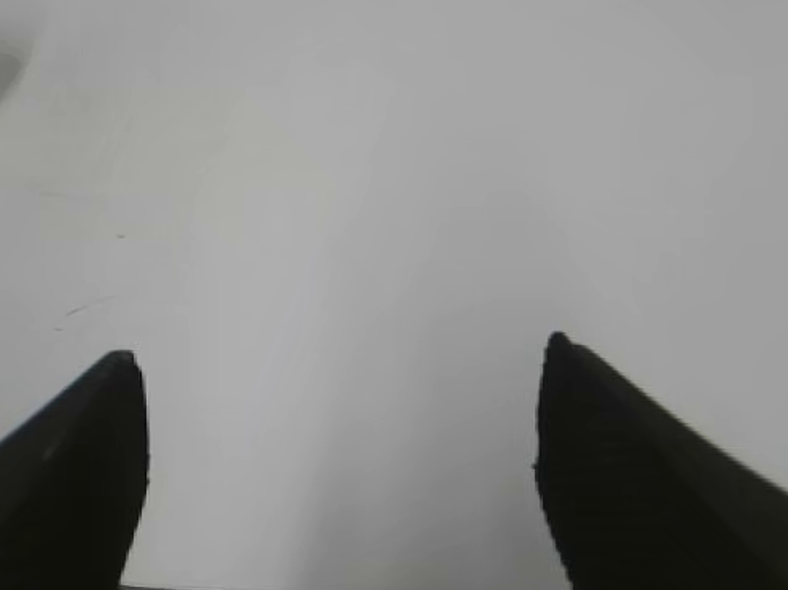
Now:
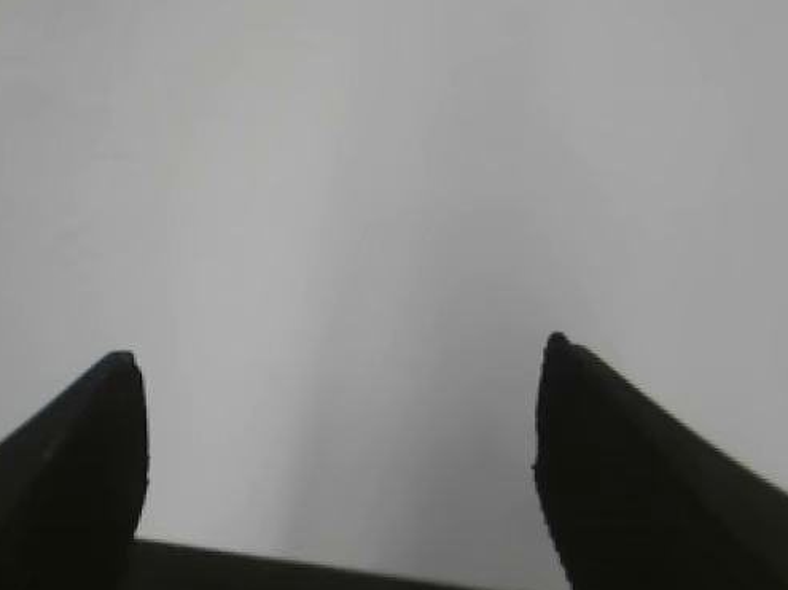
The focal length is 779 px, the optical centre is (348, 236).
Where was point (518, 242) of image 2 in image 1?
[510, 277]
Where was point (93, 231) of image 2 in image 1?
[105, 308]
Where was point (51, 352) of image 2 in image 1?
hidden
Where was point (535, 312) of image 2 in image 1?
[534, 340]
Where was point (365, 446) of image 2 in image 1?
[382, 484]
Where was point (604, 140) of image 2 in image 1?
[580, 176]
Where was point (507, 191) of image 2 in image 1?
[494, 231]
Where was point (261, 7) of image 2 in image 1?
[249, 92]
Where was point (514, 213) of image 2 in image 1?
[504, 251]
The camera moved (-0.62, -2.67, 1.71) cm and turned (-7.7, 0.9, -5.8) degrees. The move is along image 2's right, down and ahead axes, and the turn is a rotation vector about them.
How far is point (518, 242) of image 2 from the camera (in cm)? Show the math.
Match in image 1: (510, 277)
Lens distortion: small
Corrected for the turn = (510, 277) rotated by (7.7, -0.9, 5.8) degrees = (498, 188)
Shift in y = 188 - 242 = -54 px
Pixels from centre = 188 - 236 = -48 px
Depth = (focal length · move down - pixels from centre · move ahead) / shift = (779 · (-2.67) - (-48) · 1.71) / (-54) = (-2079.93 - (-82.08)) / (-54) = -1997.85 / (-54) = 37.0 cm
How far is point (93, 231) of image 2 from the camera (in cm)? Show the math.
Match in image 1: (105, 308)
Lens distortion: small
Corrected for the turn = (105, 308) rotated by (7.7, -0.9, 5.8) degrees = (91, 178)
Shift in y = 178 - 231 = -53 px
Pixels from centre = 178 - 236 = -58 px
Depth = (focal length · move down - pixels from centre · move ahead) / shift = (779 · (-2.67) - (-58) · 1.71) / (-53) = (-2079.93 - (-99.18)) / (-53) = -1980.75 / (-53) = 37.4 cm
